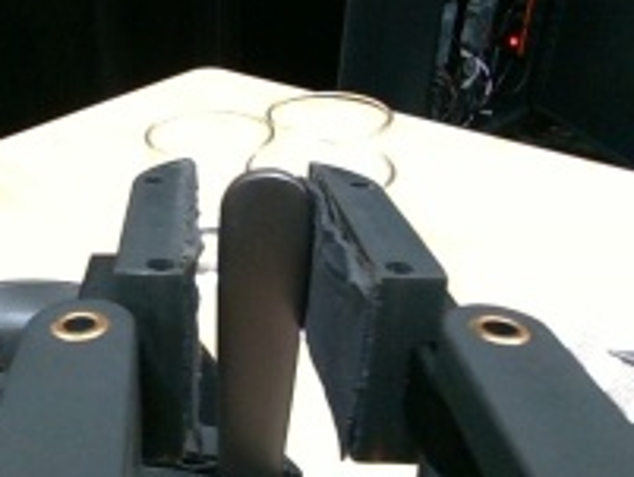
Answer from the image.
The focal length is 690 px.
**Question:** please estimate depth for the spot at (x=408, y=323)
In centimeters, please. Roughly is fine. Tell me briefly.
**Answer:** Approximately 8 cm.

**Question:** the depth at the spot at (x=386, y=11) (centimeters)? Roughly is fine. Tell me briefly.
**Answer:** Close to 160 cm.

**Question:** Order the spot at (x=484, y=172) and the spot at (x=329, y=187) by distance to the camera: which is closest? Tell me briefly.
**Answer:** The spot at (x=329, y=187), it seems.

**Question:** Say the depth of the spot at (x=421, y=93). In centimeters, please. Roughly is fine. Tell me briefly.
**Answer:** Close to 166 cm.

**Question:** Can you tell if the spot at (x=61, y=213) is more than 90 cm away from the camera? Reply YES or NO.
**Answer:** NO

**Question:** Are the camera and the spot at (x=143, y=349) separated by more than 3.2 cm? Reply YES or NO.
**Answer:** YES

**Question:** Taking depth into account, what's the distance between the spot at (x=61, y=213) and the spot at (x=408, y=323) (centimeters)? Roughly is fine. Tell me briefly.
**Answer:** Approximately 43 cm.

